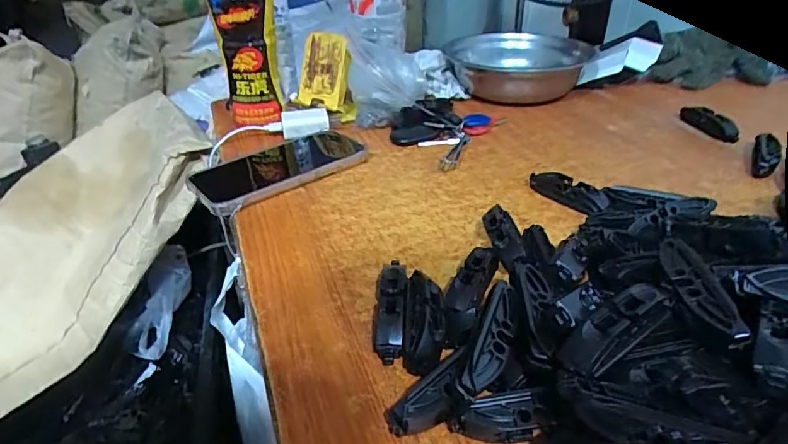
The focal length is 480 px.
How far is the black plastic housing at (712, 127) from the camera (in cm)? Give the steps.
Edges: (680, 108), (739, 138)
Physical span ≈ 7.1 cm
Span in the image = √((739 - 680)² + (138 - 108)²) = 66 px
Depth = focal length · physical span / span in the image = 480 · 7.1 / 66 = 51.6 cm
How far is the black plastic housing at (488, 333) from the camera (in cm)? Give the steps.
Edges: (511, 286), (466, 397)
Physical span ≈ 6.2 cm
Span in the image = √((511 - 466)² + (397 - 286)²) = 120 px
Depth = focal length · physical span / span in the image = 480 · 6.2 / 120 = 24.8 cm
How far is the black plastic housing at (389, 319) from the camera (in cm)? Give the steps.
Edges: (394, 260), (385, 365)
Physical span ≈ 6.7 cm
Span in the image = √((394 - 385)² + (365 - 260)²) = 105 px
Depth = focal length · physical span / span in the image = 480 · 6.7 / 105 = 30.6 cm
